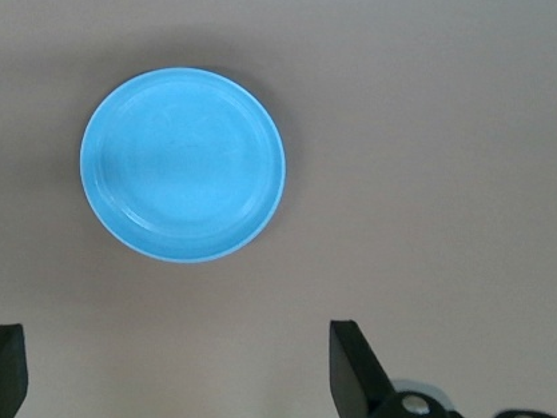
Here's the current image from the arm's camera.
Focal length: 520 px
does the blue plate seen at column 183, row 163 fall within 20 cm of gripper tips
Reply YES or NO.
NO.
